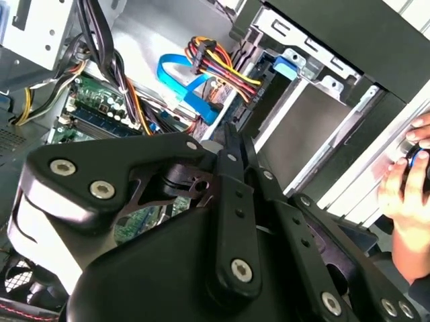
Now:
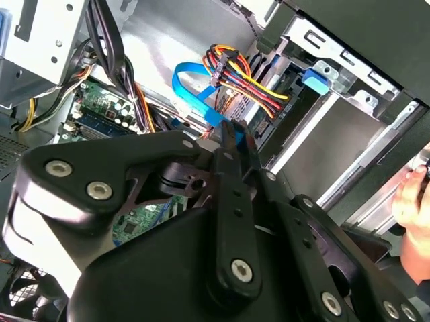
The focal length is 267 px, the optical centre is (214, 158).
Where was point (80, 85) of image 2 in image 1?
[74, 80]
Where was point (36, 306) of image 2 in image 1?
[30, 292]
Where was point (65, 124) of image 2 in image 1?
[60, 117]
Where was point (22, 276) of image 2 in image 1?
[17, 265]
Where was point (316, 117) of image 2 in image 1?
[289, 102]
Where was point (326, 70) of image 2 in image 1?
[294, 58]
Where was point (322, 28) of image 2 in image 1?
[286, 17]
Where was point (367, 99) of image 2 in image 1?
[334, 84]
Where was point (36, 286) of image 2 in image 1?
[31, 274]
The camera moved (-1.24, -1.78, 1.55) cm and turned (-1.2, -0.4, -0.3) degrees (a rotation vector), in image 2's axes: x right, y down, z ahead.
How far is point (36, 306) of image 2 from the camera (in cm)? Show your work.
Match in image 1: (30, 292)
Lens distortion: small
Without the rotation = (30, 292) rotated by (1.2, 0.4, 0.3) degrees = (34, 284)
Parallax in y = 284 − 306 = -22 px
Pixels from centre = 284 − 158 = 126 px
Depth = (focal length × move down − pixels from centre × move ahead) / parallax = (267 × (-1.78) − 126 × 1.55) / (-22) = (-475.26 − 195.3) / (-22) = -670.56 / (-22) = 30.5 cm
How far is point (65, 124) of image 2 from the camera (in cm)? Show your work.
Match in image 1: (60, 117)
Lens distortion: small
Without the rotation = (60, 117) rotated by (1.2, 0.4, 0.3) degrees = (62, 111)
Parallax in y = 111 − 124 = -13 px
Pixels from centre = 111 − 158 = -47 px
Depth = (focal length × move down − pixels from centre × move ahead) / parallax = (267 × (-1.78) − (-47) × 1.55) / (-13) = (-475.26 − (-72.85)) / (-13) = -402.41 / (-13) = 31.0 cm
